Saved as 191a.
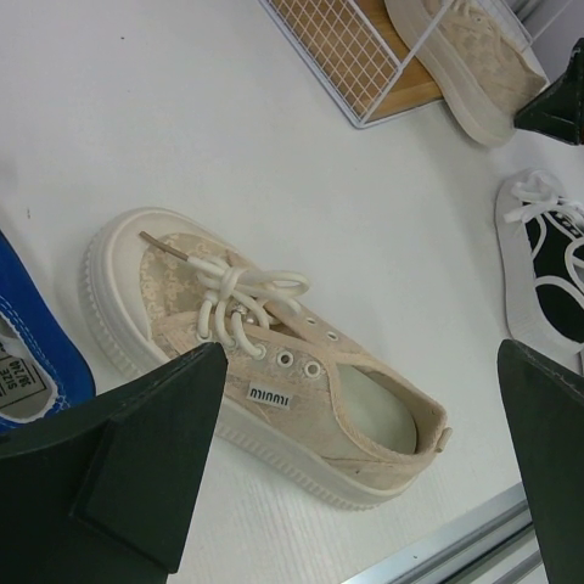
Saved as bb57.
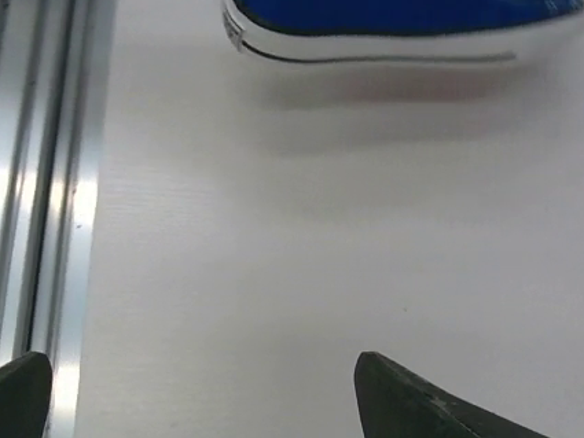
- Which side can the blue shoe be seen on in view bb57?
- Right.
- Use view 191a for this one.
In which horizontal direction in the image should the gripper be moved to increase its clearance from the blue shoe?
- Right.
